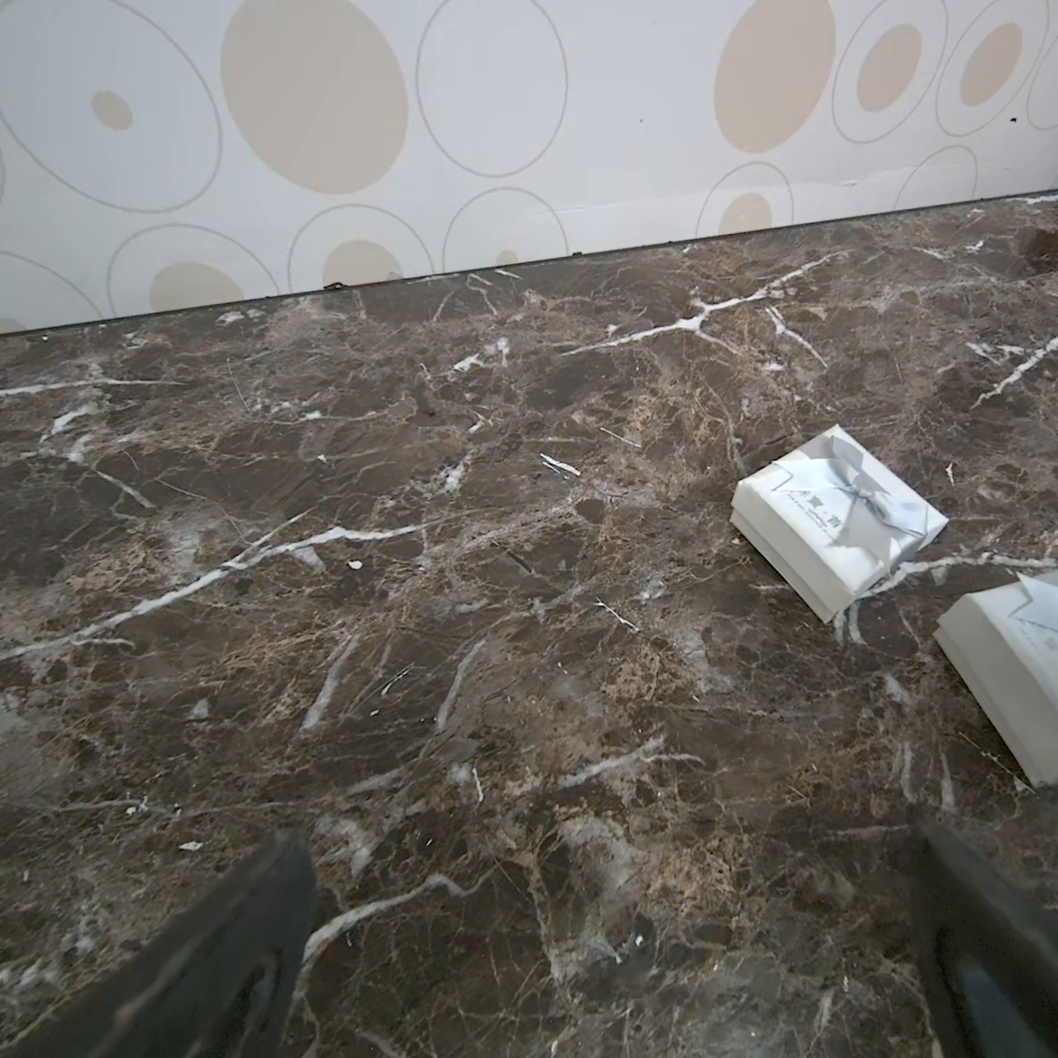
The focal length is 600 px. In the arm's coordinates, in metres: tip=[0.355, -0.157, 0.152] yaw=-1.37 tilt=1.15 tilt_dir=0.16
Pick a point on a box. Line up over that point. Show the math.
Box: at (830, 516)
Going straight down, the gripper lands at: (574, 957)
Gap right in the picture ≈ 0.115 m
Gap up in the picture ≈ 0.159 m
Picture right, in the arm's axes = (cos(yaw), sin(yaw)) = (cos(-1.37), sin(-1.37)) = (0.199, -0.980)
Picture up, in the arm's axes = (-sin(yaw), cos(yaw)) = (0.980, 0.199)
Move = gap right · picture right + gap up · picture up = 0.115 · (0.199, -0.980) + 0.159 · (0.980, 0.199) = (0.179, -0.081) m
Goal = tip + move = (0.355, -0.157) + (0.179, -0.081) = (0.534, -0.238) m
Distance to move = √(0.179² + (-0.081)²) = 0.196 m
Lined up already (within 0.02 m)? 0.196 ≥ 0.02, so no
